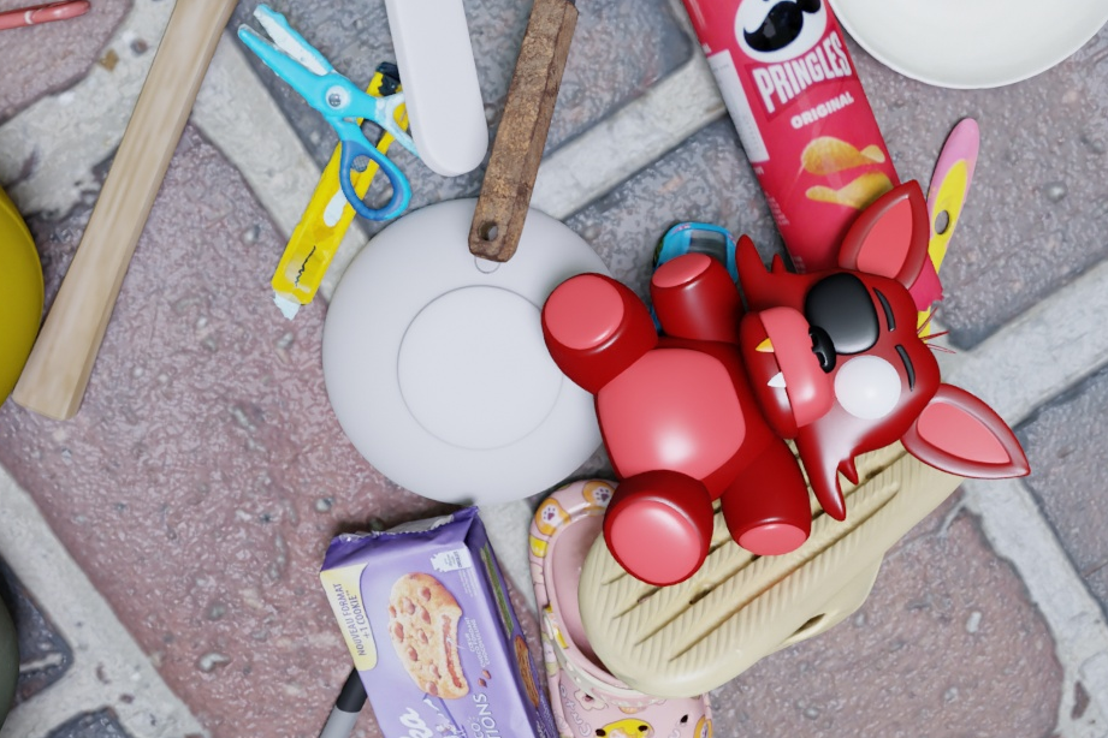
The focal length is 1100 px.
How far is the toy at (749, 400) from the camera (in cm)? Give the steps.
Edge pixels: (606, 547), (1007, 424)
True span: about 20.5 cm
Span in the image = sqrt((1007 - 606)^2 + (547 - 424)^2) = 419 px
Distance = focal length * true span / span in the image = 1100 * 20.5 / 419 = 53.8 cm
